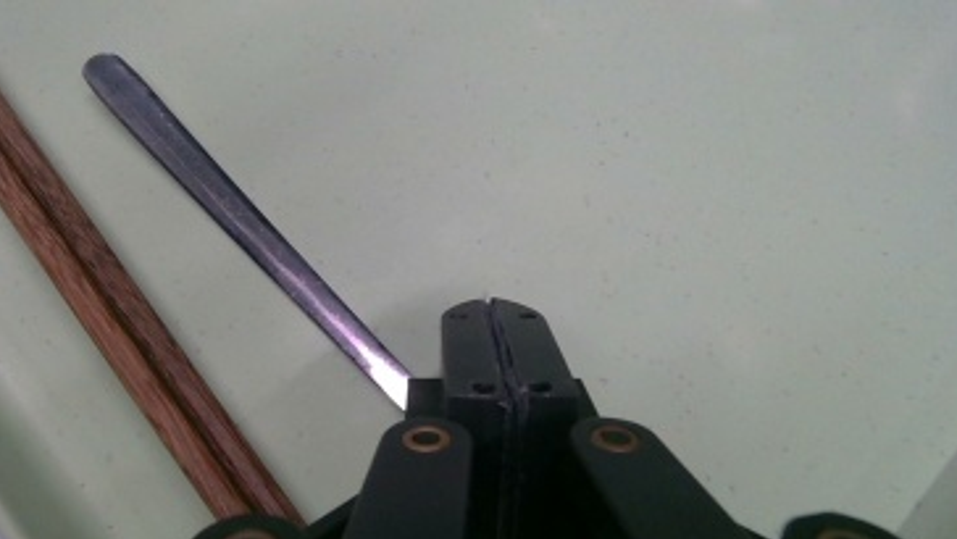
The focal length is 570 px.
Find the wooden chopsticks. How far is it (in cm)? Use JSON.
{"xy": [69, 251], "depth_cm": 11.8}
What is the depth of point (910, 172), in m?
0.138
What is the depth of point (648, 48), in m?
0.146
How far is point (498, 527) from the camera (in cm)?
8.1
